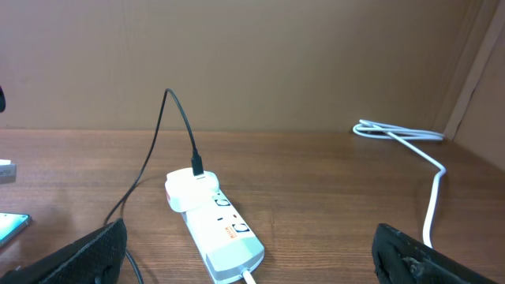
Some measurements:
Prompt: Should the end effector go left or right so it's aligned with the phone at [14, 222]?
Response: Aligning the TCP with the phone at [14, 222] requires a shift to the left.

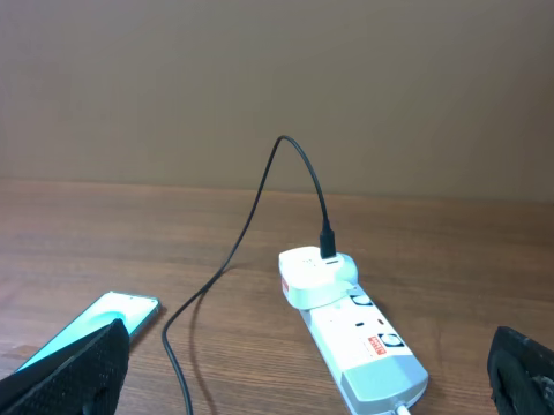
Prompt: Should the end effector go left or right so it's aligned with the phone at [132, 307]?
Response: Aligning the TCP with the phone at [132, 307] requires a shift to the left.

